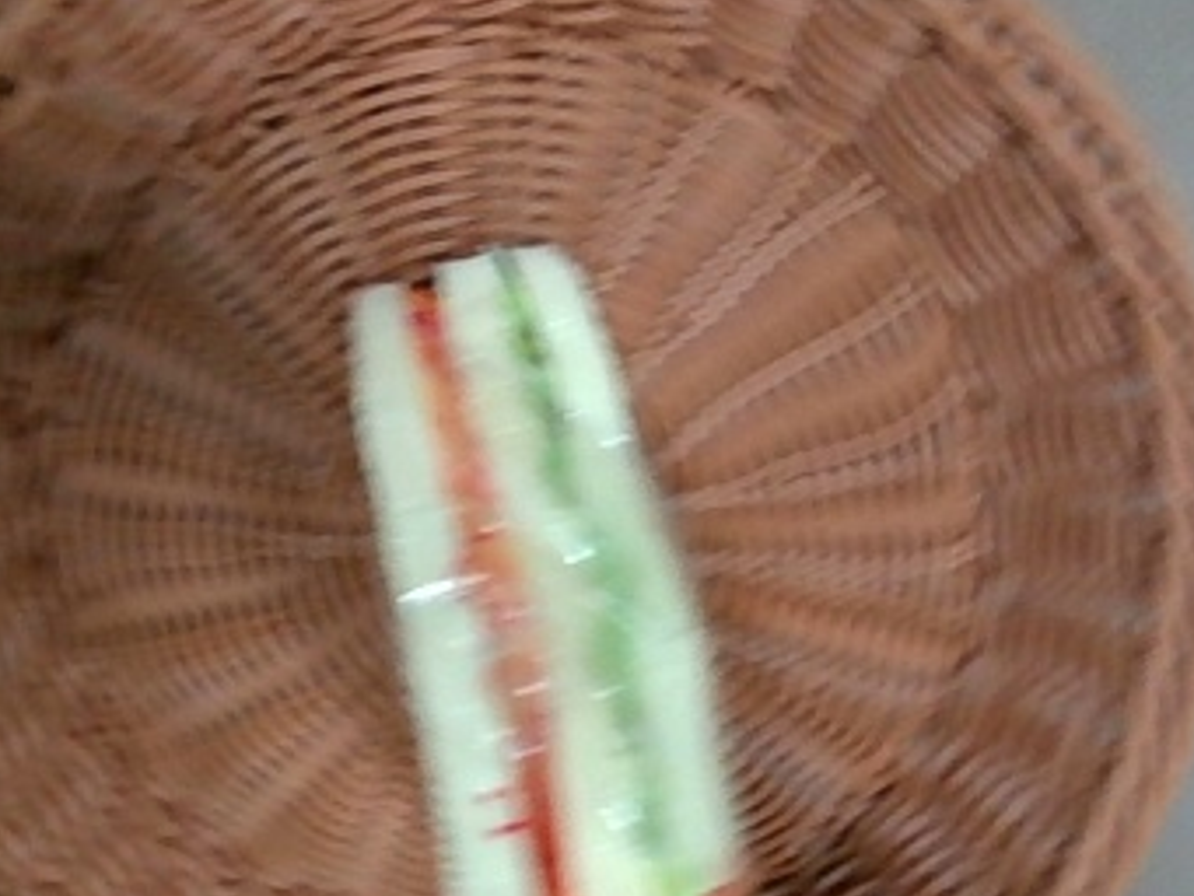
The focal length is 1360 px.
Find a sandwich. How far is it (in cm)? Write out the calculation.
Position in the image: (544, 617)
Endpoints: (395, 655), (694, 596)
Size in pixels = sqrt((694 - 395)^2 + (655 - 596)^2) = 305 px
Actual size: about 5.2 cm
Depth = focal length * actual size / size in pixels = 1360 * 5.2 / 305 = 23.2 cm
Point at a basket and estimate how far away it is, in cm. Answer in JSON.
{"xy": [99, 152], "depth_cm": 28.7}
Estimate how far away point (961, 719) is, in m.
0.306
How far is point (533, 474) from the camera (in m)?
0.243
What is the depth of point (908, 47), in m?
0.254
